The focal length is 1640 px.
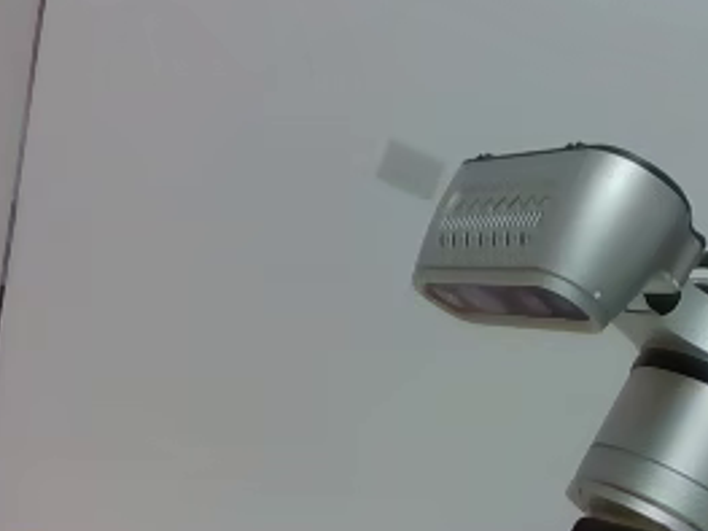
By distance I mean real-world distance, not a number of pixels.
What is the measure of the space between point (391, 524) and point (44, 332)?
0.199 m

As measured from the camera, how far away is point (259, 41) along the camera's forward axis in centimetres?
80.4

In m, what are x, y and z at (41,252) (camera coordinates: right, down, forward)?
(-0.155, -0.006, 0.828)

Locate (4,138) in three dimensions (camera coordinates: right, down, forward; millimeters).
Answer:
(-169, -60, 811)

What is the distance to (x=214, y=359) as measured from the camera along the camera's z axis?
81.3cm

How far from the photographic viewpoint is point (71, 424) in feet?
2.714

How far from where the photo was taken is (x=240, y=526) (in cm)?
81.3

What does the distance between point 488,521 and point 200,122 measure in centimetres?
24.0

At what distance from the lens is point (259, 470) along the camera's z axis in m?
0.811

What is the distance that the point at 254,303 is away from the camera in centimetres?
80.9

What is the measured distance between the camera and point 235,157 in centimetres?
80.8

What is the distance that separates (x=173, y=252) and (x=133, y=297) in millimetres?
31

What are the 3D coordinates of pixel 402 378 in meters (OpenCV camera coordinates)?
(0.024, 0.055, 0.797)

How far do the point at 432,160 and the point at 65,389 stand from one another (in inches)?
8.54

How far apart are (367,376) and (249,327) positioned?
0.063m

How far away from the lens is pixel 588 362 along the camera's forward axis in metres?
0.781

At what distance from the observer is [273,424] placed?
80.9cm

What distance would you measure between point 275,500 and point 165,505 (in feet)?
0.186
